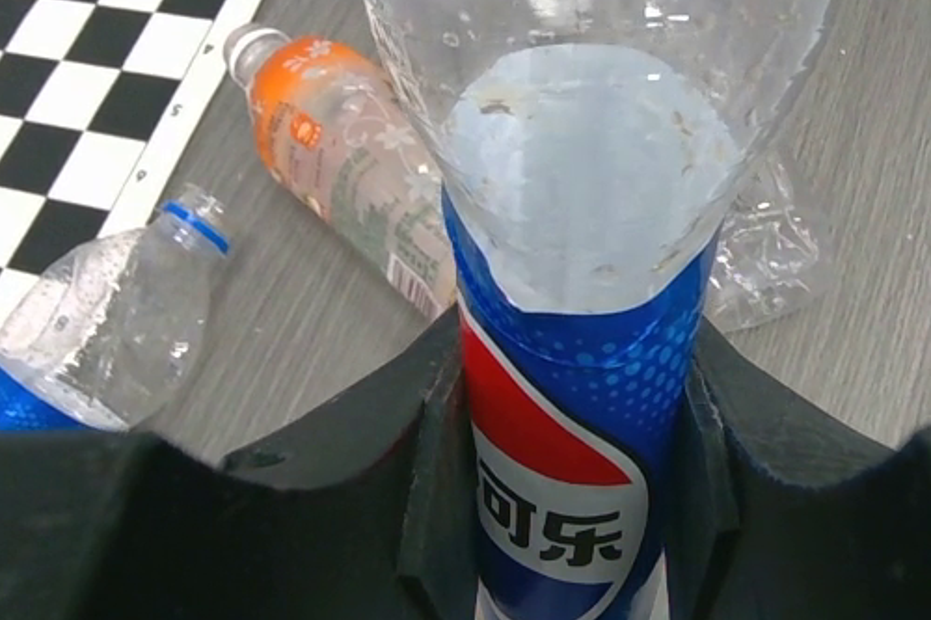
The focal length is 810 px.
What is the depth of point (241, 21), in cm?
41.2
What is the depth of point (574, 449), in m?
0.091
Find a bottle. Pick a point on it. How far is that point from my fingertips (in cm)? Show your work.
Where the fingertips would meet: at (567, 308), depth ≈ 14.9 cm
Bottle: at (88, 360), depth ≈ 28.4 cm
Forward = object depth − fingertip depth = 28.4 − 14.9 = 13.5 cm
Right of the fingertips ≈ -17.3 cm
Down from the fingertips ≈ 3.6 cm
Total distance = √(forward² + right² + down²) = √(13.5² + (-17.3)² + 3.6²) = 22.2 cm
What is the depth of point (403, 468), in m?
0.069
